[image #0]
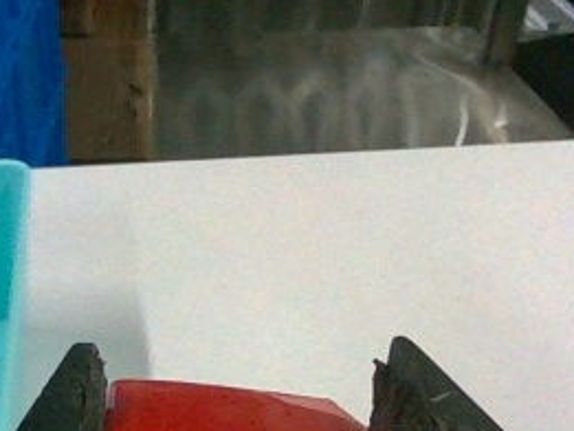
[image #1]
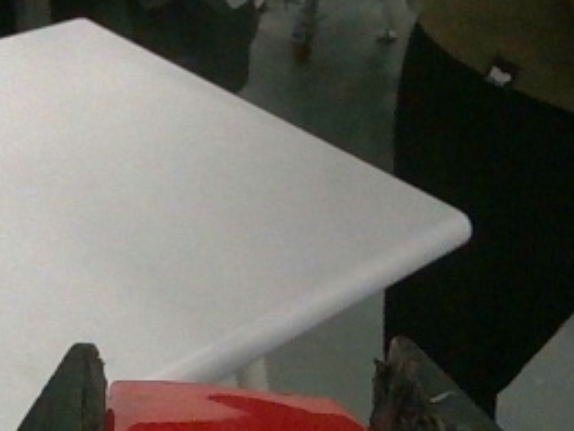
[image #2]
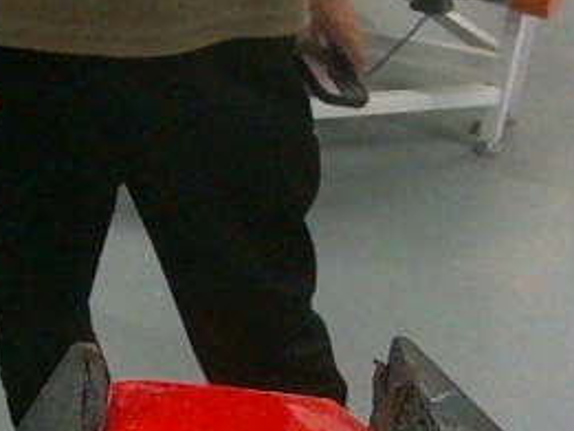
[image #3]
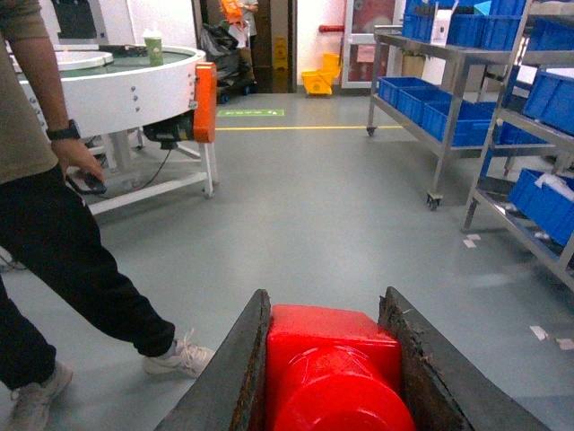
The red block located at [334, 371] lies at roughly 71 mm from the camera.
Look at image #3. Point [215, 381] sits 66 mm from the camera.
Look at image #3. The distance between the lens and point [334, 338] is 84 mm.
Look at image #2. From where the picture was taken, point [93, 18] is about 711 mm away.
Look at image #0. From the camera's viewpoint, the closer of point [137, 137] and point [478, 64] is point [137, 137].
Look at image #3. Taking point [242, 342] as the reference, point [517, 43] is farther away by 1452 mm.
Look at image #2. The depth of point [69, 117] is 790 mm.
